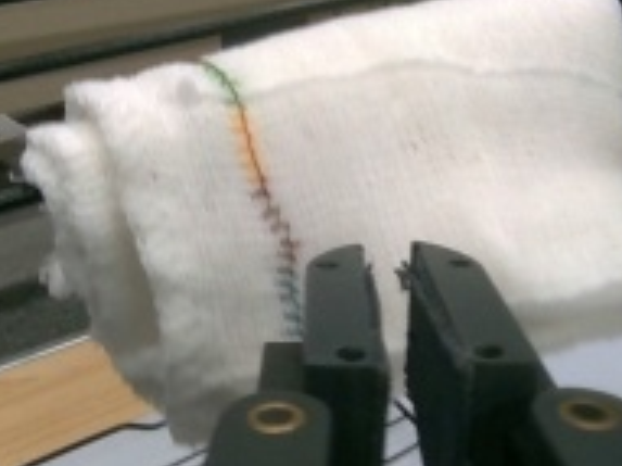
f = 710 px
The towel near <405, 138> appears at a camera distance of 13 centimetres.
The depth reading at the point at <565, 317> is 13 centimetres.
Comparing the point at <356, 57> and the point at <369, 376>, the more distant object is the point at <356, 57>.
